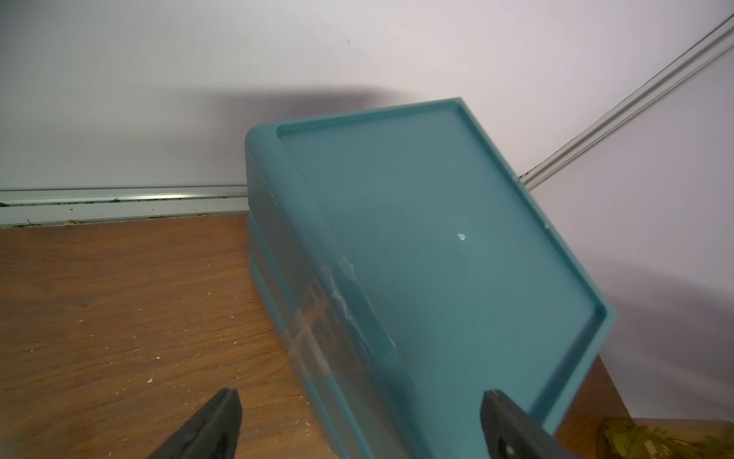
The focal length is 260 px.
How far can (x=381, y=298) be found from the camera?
5.04 inches

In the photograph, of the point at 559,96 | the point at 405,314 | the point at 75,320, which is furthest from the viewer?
the point at 559,96

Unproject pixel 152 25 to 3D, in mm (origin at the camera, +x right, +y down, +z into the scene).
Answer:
(-160, -150, 192)

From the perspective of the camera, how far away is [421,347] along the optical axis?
0.126 m

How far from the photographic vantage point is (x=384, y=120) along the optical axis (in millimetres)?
180

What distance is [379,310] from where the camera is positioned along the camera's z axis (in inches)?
4.92

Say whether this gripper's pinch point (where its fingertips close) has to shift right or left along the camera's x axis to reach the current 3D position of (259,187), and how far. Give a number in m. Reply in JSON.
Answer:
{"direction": "left", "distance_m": 0.058}

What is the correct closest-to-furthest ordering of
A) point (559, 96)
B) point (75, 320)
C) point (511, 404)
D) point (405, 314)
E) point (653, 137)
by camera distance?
point (511, 404)
point (405, 314)
point (75, 320)
point (559, 96)
point (653, 137)

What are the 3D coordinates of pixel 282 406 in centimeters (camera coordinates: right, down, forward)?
(-9.3, 17.0, 28.0)

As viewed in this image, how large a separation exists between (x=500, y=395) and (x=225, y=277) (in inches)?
12.37

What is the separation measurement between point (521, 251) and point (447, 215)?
2.52 inches

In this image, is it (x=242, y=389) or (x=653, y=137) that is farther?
(x=653, y=137)

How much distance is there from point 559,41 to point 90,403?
619 mm

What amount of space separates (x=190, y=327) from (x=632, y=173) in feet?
2.480

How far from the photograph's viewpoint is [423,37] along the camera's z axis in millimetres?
262

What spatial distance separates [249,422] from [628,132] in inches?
29.38

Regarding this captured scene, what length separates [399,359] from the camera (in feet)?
0.362

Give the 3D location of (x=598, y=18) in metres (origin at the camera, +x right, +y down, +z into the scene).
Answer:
(0.277, -0.250, 0.310)

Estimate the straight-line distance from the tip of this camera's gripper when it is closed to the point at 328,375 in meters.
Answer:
0.081

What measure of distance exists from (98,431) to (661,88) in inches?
34.03

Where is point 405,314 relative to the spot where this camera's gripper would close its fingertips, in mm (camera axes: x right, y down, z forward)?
(19, -15, 34)

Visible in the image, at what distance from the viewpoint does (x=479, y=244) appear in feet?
0.556

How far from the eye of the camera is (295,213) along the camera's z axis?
121mm

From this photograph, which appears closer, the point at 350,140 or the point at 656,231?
the point at 350,140

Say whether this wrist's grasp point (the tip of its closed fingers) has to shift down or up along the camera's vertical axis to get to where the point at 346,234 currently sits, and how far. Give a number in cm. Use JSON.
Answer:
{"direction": "up", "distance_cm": 5.3}

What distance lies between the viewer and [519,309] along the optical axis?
16.1 cm

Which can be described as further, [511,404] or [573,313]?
[573,313]
